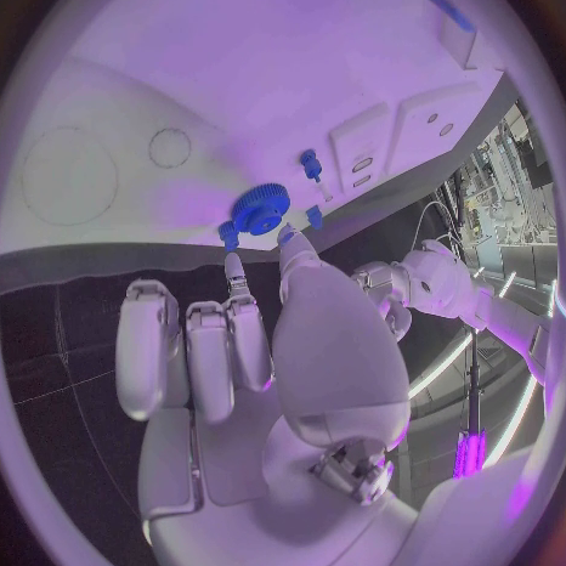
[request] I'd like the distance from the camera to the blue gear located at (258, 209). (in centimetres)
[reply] Roughly 14.2 cm from the viewpoint.
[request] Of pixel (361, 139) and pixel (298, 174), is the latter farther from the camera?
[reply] yes
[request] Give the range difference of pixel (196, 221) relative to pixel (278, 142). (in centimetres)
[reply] Depth difference is 4.0 cm.
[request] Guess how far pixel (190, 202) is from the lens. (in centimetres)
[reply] Roughly 11.1 cm from the viewpoint.
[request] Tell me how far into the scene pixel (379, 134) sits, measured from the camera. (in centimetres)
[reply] About 10.5 cm from the camera.
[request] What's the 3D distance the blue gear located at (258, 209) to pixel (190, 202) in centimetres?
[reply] Approximately 6.0 cm.
